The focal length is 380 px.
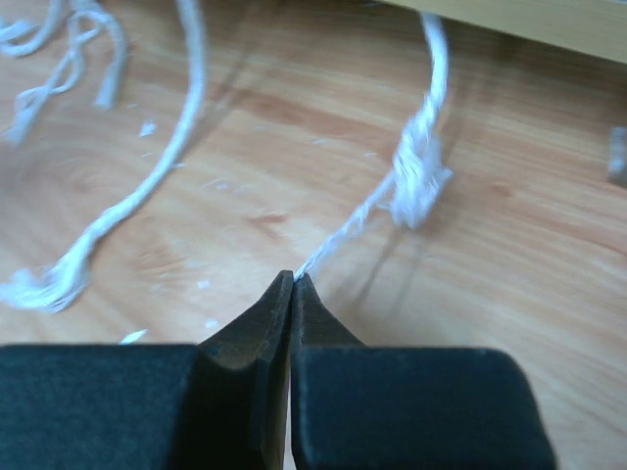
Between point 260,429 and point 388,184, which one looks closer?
point 260,429

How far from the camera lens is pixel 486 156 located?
17.6 centimetres

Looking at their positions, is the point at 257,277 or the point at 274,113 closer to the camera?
the point at 257,277

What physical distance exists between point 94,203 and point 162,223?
0.056 m

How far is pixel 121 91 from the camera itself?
267 millimetres

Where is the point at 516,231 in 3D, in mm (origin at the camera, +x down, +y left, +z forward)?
(0, -87, 160)

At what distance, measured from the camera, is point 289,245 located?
0.188 m

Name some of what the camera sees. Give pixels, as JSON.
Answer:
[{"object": "white tie string", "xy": [411, 176]}]

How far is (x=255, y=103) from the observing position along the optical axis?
0.228m

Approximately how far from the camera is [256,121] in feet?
0.728

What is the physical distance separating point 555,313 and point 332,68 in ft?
0.553

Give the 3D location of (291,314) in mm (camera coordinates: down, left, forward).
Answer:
(23, 5, 105)

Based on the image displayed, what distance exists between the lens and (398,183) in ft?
0.557

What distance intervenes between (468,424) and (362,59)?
21.9cm

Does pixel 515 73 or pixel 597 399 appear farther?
pixel 515 73

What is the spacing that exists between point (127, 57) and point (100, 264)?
6.37 inches

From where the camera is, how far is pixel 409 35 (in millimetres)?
213

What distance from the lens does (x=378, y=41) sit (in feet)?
0.715
